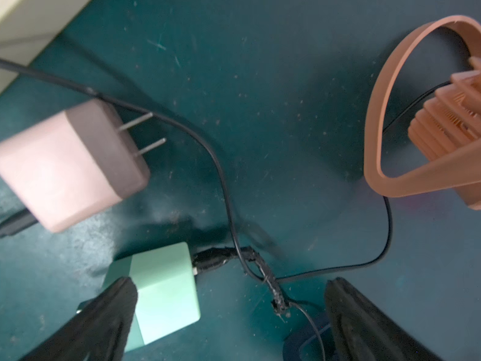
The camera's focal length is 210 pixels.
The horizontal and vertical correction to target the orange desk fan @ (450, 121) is 0.139 meters right and 0.058 meters up.
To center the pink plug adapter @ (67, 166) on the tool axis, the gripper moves 0.064 meters left and 0.054 meters up.
